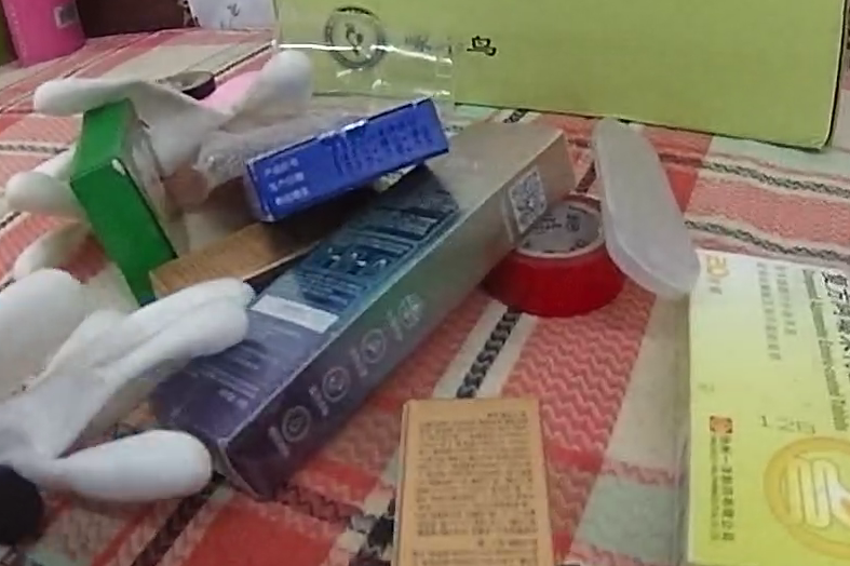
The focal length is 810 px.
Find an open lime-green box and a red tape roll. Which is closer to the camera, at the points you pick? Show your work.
Open lime-green box: at (566, 1), depth: about 32.3 cm
Red tape roll: at (561, 260), depth: about 24.2 cm
Comparison: 24.2 < 32.3
Answer: red tape roll
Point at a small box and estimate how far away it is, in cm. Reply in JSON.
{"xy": [476, 552], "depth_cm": 13.7}
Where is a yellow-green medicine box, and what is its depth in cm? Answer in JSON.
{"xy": [798, 422], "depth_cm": 18.0}
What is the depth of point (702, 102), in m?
0.33
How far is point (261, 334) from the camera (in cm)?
20.4
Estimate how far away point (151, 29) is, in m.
0.61
